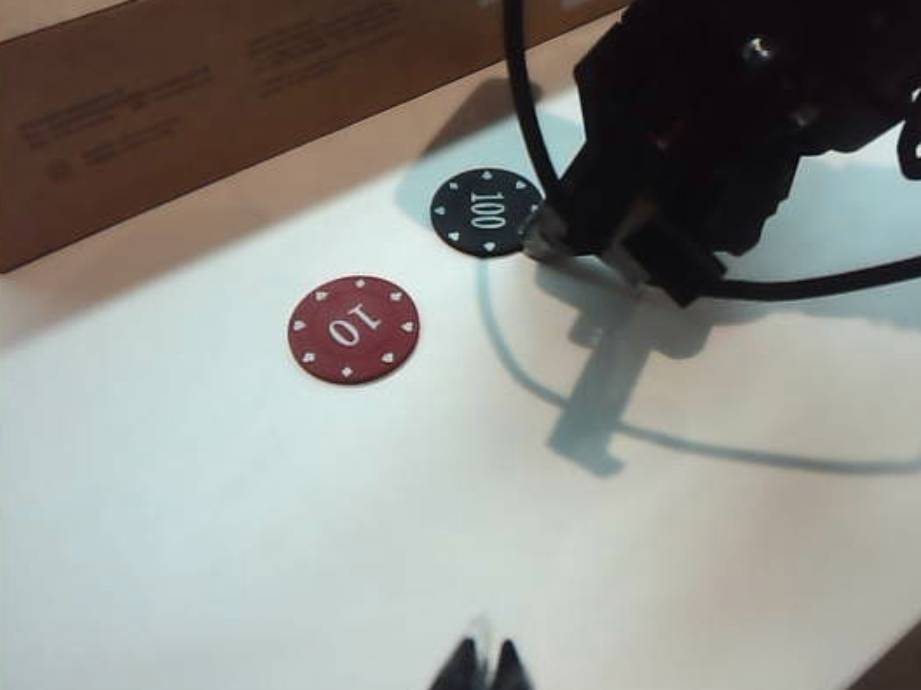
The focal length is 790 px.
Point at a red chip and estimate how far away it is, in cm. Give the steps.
Location: (354, 328)
Edge pixels: (288, 338), (418, 322)
Size in pixels = √((418 - 288)² + (338 - 322)²) = 131 px
Physical size ≈ 3.8 cm
Depth = focal length · physical size / size in pixels = 790 · 3.8 / 131 = 22.9 cm
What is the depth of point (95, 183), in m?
0.244
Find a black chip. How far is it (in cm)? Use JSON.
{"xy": [482, 206], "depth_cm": 26.7}
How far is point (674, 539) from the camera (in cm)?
20.7
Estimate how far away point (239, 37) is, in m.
0.241
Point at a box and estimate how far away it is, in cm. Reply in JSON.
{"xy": [136, 101], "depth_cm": 23.5}
